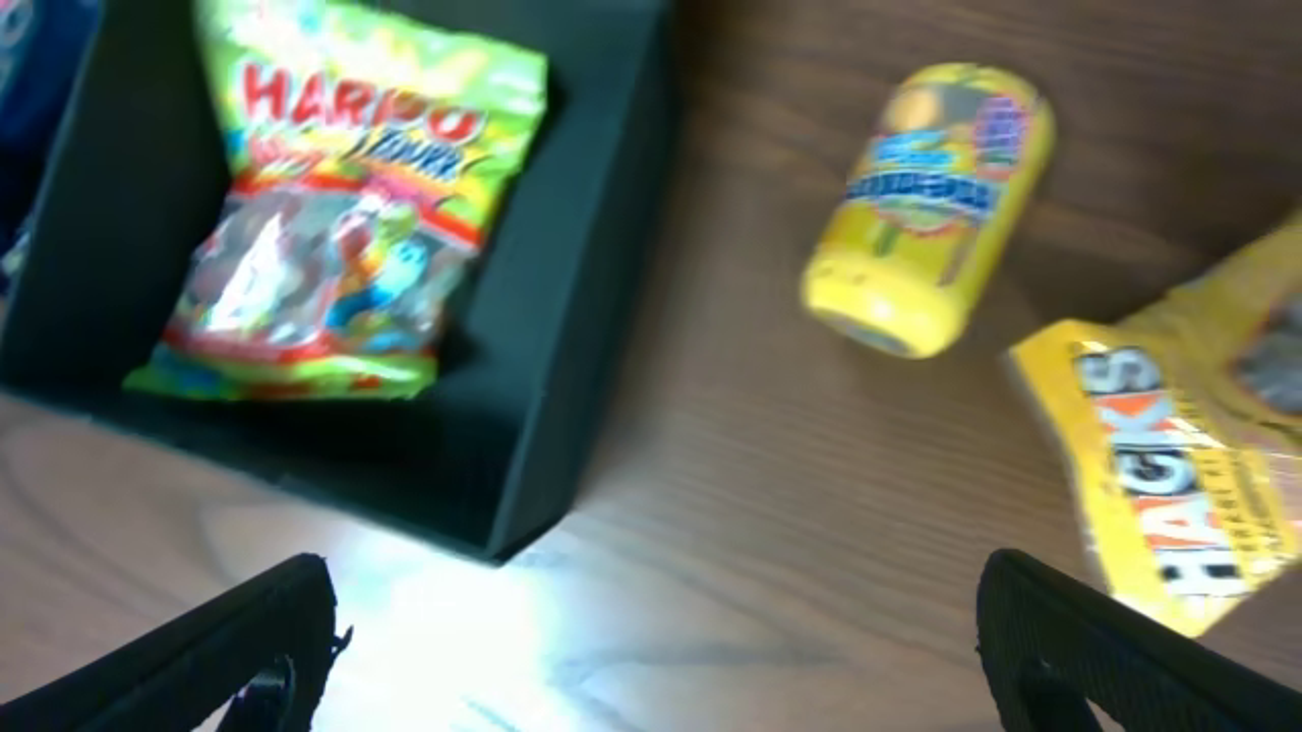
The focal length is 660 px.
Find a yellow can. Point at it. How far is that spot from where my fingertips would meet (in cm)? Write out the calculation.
Where the fingertips would meet: at (643, 605), depth ≈ 9.5 cm
Yellow can: at (934, 204), depth ≈ 21.1 cm
Ahead = object depth - fingertip depth = 21.1 - 9.5 = 11.6 cm
Right of the fingertips ≈ 9.3 cm
Down from the fingertips ≈ -8.6 cm
Straight-line distance = √(ahead² + right² + down²) = √(11.6² + 9.3² + (-8.6)²) = 17.2 cm
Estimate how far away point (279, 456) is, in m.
0.244
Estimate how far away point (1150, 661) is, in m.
0.064
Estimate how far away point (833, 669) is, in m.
0.262
